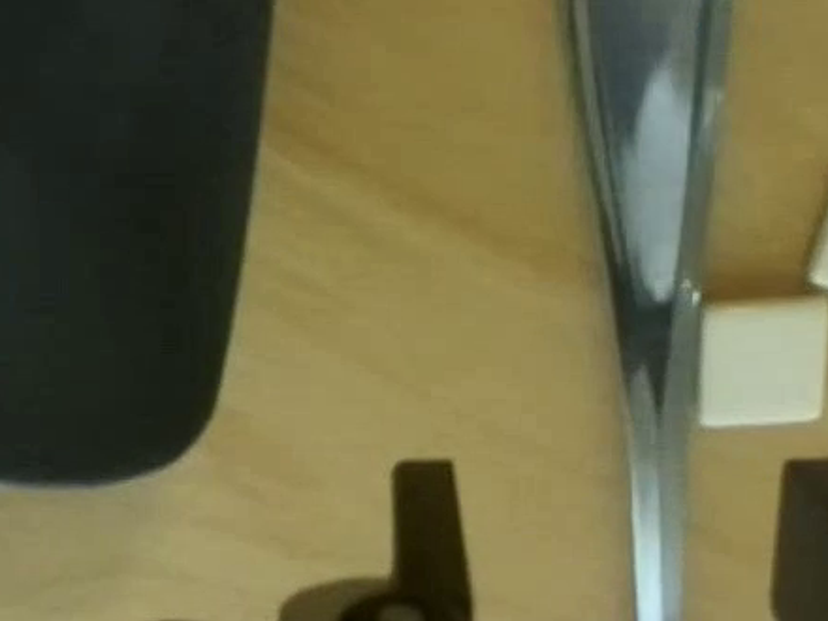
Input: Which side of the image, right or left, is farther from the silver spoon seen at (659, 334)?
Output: left
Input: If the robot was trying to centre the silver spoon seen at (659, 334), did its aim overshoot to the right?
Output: no
